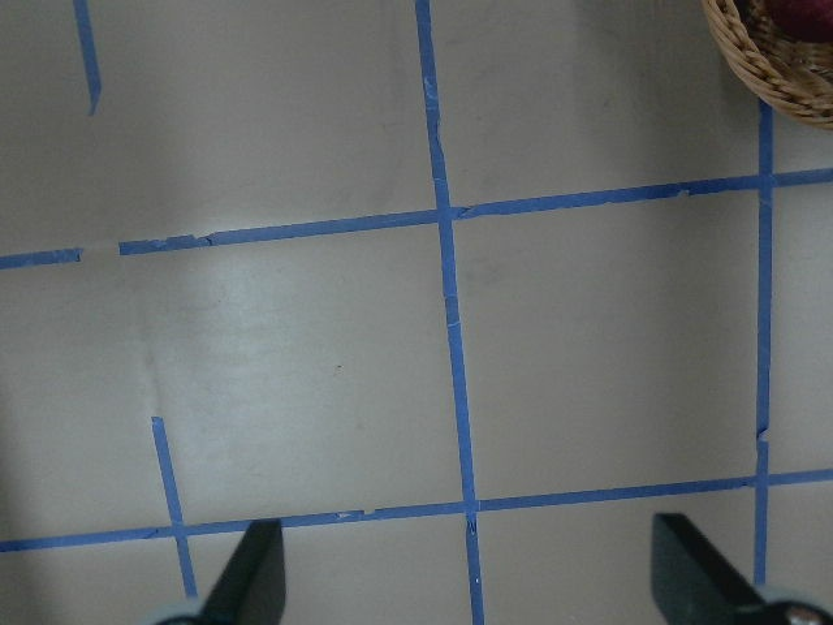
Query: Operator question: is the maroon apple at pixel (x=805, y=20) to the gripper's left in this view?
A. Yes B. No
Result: B. No
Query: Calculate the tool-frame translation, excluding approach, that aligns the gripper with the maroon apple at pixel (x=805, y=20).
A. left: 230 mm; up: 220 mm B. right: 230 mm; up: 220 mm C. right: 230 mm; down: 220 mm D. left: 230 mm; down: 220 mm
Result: B. right: 230 mm; up: 220 mm
